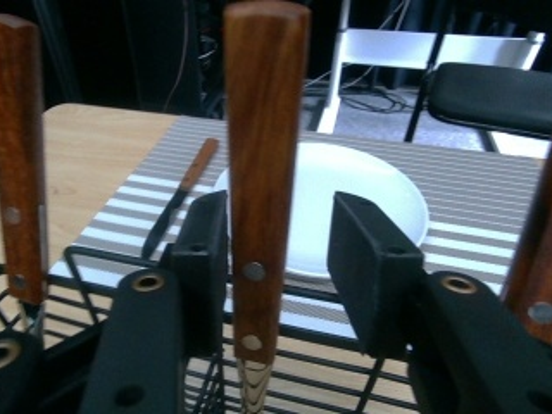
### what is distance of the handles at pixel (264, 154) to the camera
about 8.2 cm

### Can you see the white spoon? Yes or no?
no

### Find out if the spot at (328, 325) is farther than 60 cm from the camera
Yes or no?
no

